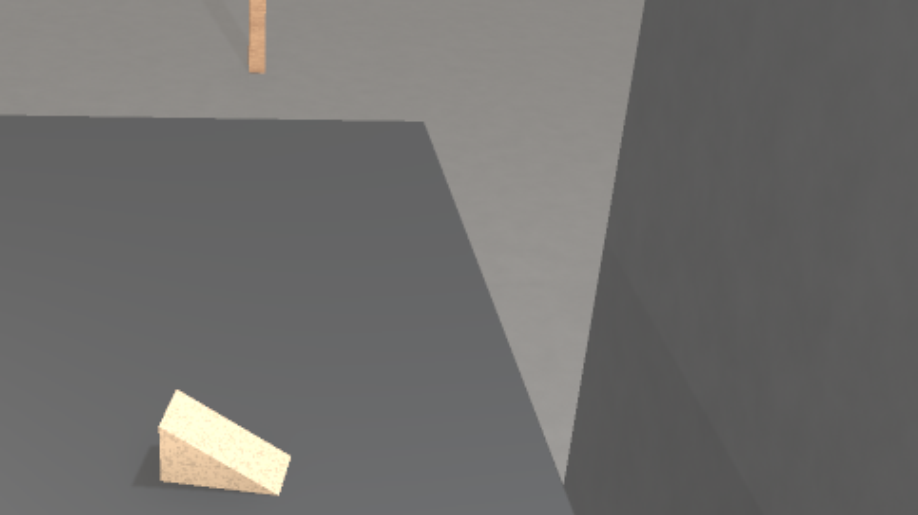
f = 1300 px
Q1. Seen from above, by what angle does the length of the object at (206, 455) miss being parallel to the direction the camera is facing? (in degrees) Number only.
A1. 88

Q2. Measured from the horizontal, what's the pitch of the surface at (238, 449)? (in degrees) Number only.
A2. 29

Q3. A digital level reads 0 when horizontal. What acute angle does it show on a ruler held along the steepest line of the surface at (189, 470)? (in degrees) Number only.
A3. 90

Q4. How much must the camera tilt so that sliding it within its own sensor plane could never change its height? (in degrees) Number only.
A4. 62

